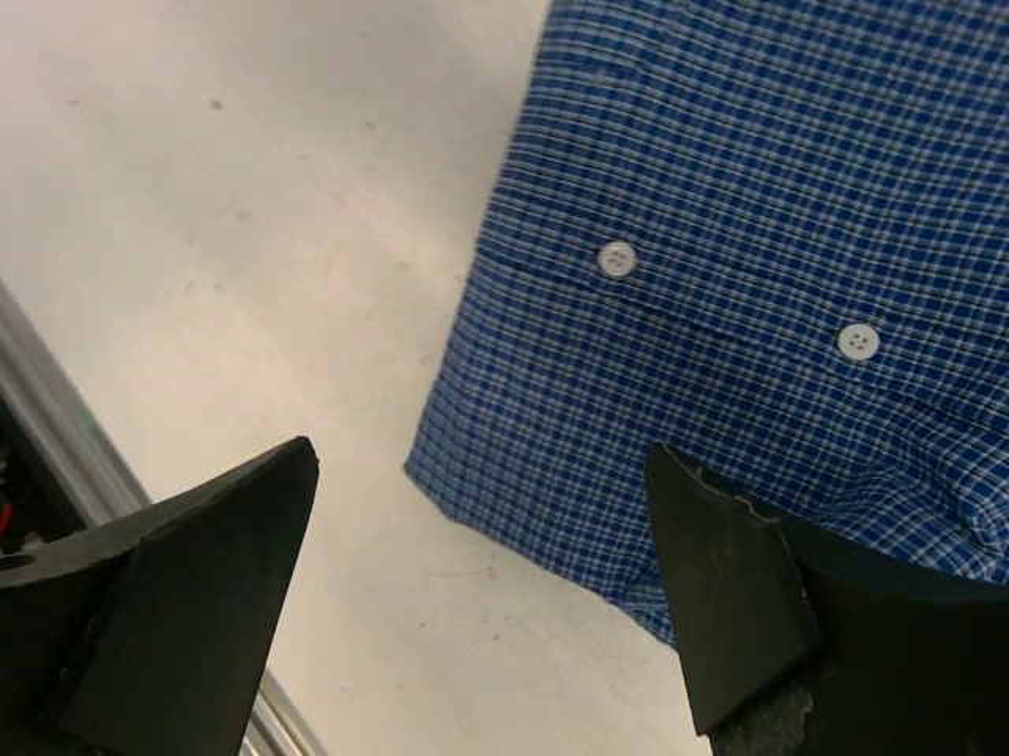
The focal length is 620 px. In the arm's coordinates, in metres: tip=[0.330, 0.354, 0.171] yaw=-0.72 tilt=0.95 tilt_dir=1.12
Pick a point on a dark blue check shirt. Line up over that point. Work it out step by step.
Dark blue check shirt: pixel (741, 263)
Spot straight below the gripper: (577, 433)
Error right in the picture: about 0.061 m
Error up in the picture: about 0.063 m
Picture right, in the arm's axes = (cos(yaw), sin(yaw)) = (cos(-0.72), sin(-0.72)) = (0.752, -0.659)
Picture up, in the arm's axes = (-sin(yaw), cos(yaw)) = (0.659, 0.752)
Move = error right * picture right + error up * picture up = 0.061 * (0.752, -0.659) + 0.063 * (0.659, 0.752) = (0.087, 0.007) m
Goal = tip + move = (0.330, 0.354) + (0.087, 0.007) = (0.417, 0.361) m
Length of the move = sqrt(0.087^2 + 0.007^2) = 0.087 m
Lined up already (within 0.02 m)? 0.087 >= 0.02, so no
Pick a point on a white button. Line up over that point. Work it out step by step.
White button: pixel (860, 339)
Spot straight below the gripper: (577, 433)
Error right in the picture: about 0.099 m
Error up in the picture: about 0.035 m
Picture right, in the arm's axes = (cos(yaw), sin(yaw)) = (cos(-0.72), sin(-0.72)) = (0.752, -0.659)
Picture up, in the arm's axes = (-sin(yaw), cos(yaw)) = (0.659, 0.752)
Move = error right * picture right + error up * picture up = 0.099 * (0.752, -0.659) + 0.035 * (0.659, 0.752) = (0.098, -0.039) m
Goal = tip + move = (0.330, 0.354) + (0.098, -0.039) = (0.428, 0.315) m
Length of the move = sqrt(0.098^2 + (-0.039)^2) = 0.105 m
Lined up already (within 0.02 m)? 0.105 >= 0.02, so no
